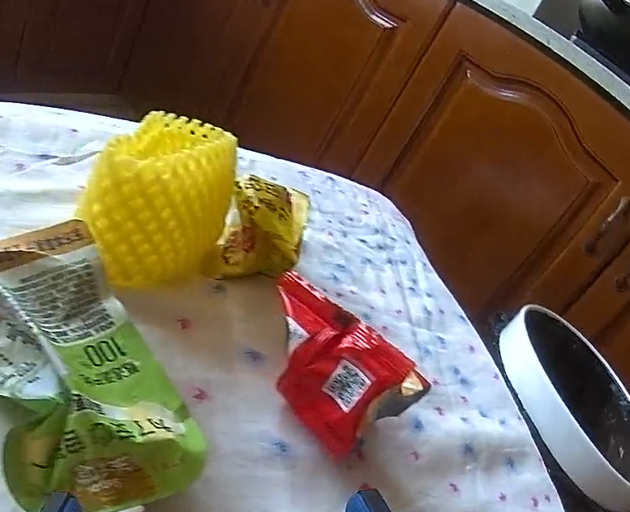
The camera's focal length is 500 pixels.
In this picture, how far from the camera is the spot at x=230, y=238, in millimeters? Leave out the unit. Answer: 294
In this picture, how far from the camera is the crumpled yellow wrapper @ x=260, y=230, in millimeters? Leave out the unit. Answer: 288
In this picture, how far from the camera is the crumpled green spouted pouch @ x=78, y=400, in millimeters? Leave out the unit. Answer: 151
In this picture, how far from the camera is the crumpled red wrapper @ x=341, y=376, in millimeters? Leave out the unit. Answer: 220
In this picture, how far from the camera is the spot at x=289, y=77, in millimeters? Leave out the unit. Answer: 1072
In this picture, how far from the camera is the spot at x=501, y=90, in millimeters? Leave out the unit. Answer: 779
